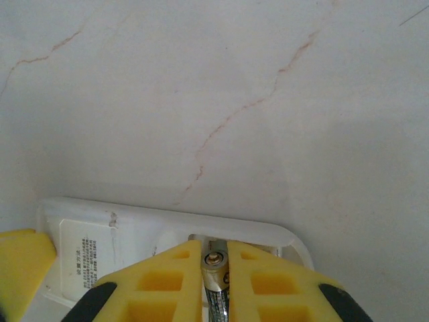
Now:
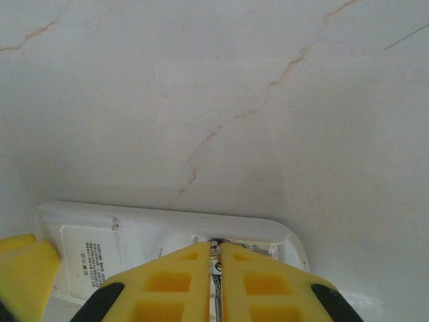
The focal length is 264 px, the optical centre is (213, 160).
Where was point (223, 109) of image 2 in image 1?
[231, 100]
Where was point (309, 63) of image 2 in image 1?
[318, 47]
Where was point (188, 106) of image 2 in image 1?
[197, 99]
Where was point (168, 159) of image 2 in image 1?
[175, 155]
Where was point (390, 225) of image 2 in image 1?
[422, 219]
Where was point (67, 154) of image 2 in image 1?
[78, 155]
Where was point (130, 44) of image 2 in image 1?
[144, 45]
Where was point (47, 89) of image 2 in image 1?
[67, 93]
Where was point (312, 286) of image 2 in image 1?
on the gripper
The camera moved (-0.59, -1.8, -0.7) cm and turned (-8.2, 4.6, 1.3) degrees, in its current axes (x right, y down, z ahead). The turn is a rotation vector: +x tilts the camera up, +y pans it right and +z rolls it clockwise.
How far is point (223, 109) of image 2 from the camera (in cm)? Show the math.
In image 1: (231, 100)
Lens distortion: small
With the camera's turn undone = (231, 100) rotated by (8.2, -4.6, -1.3) degrees = (208, 59)
Shift in y = 59 - 109 = -50 px
Pixels from centre = 59 - 160 = -101 px
Depth = (focal length * move down - pixels from centre * move ahead) / shift = (264 * (-1.8) - (-101) * (-0.7)) / (-50) = (-475.2 - 70.7) / (-50) = -545.9 / (-50) = 10.9 cm
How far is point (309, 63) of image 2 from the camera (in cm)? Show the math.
In image 1: (318, 47)
Lens distortion: small
With the camera's turn undone = (318, 47) rotated by (8.2, -4.6, -1.3) degrees = (298, 1)
Shift in y = 1 - 63 = -62 px
Pixels from centre = 1 - 160 = -159 px
Depth = (focal length * move down - pixels from centre * move ahead) / shift = (264 * (-1.8) - (-159) * (-0.7)) / (-62) = (-475.2 - 111.3) / (-62) = -586.5 / (-62) = 9.5 cm
